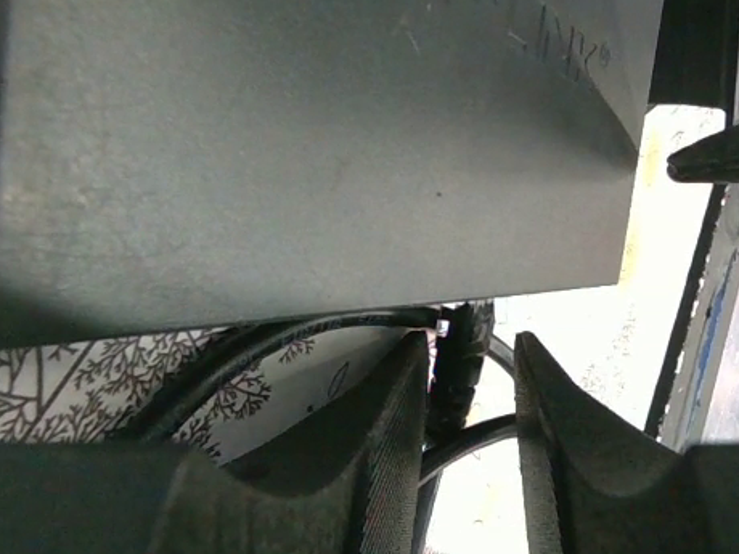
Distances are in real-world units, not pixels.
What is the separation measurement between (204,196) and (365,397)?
4.6cm

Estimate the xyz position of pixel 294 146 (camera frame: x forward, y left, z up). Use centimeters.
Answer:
(7.9, 0.8, 1.5)

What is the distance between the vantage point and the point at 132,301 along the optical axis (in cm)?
6.7

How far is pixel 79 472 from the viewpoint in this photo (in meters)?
0.04

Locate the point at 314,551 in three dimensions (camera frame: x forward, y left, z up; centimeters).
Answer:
(5.4, 0.4, -2.1)

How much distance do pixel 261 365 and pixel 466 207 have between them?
0.04 metres

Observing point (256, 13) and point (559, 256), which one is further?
point (559, 256)

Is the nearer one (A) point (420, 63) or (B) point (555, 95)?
(A) point (420, 63)

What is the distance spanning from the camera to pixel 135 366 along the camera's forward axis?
0.10 metres

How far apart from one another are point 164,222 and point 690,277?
35.8 centimetres

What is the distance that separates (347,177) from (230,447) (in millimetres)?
52

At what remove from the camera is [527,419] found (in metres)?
0.11

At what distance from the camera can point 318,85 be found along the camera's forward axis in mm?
81

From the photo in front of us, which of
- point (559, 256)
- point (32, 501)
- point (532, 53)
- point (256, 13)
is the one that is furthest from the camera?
point (559, 256)

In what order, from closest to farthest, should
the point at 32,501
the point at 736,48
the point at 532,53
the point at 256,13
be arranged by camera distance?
1. the point at 32,501
2. the point at 256,13
3. the point at 532,53
4. the point at 736,48

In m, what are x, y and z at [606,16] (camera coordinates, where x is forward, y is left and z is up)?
(0.143, -0.052, 0.057)

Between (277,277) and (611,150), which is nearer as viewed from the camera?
(277,277)

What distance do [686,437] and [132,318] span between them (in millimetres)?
425

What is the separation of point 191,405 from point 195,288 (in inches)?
1.37

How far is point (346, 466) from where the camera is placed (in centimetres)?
7.7

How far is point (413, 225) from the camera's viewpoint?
0.10 m

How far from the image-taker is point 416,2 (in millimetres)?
91

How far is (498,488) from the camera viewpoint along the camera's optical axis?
204 millimetres
